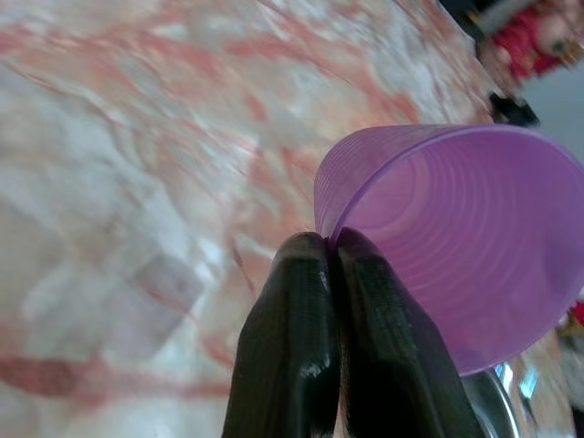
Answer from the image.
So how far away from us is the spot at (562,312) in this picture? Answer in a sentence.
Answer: The depth is 11.0 cm.
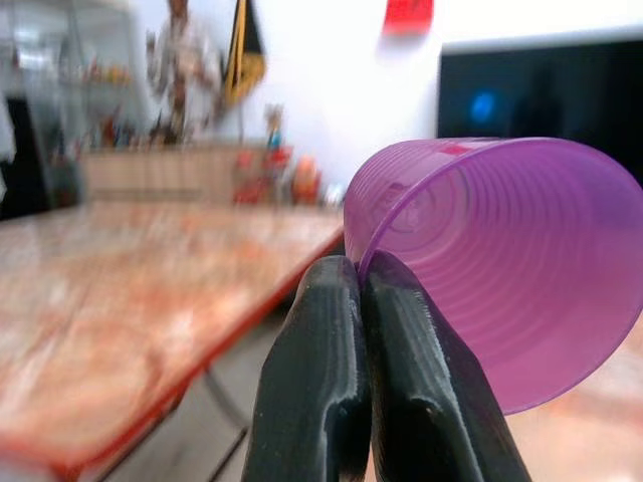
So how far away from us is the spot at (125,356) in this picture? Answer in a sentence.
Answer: The depth is 39.3 cm.
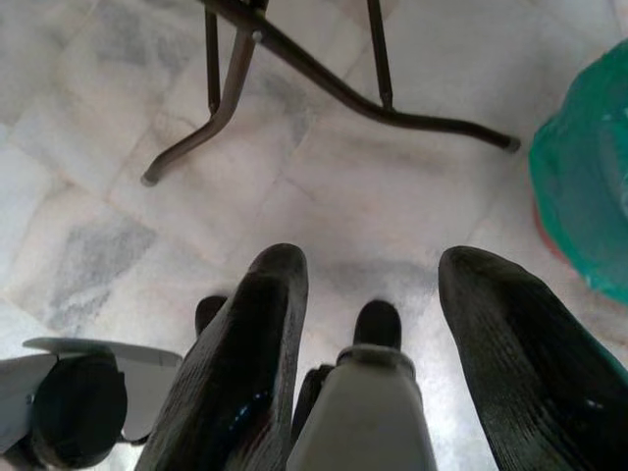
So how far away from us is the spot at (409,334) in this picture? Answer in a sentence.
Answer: The depth is 62.6 cm.
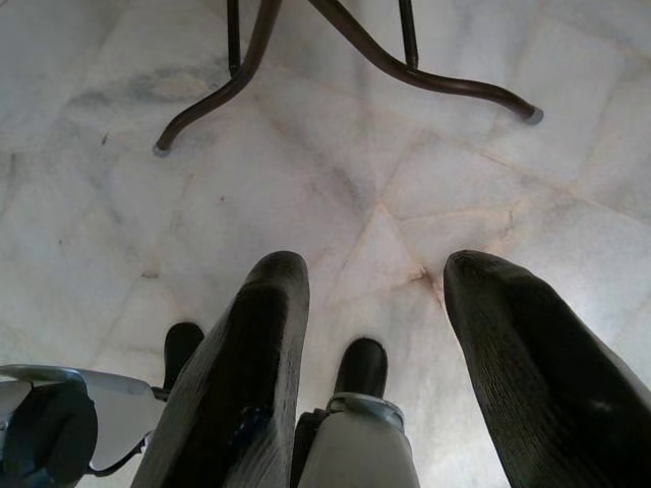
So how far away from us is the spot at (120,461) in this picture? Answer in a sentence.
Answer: The depth is 42.2 cm.
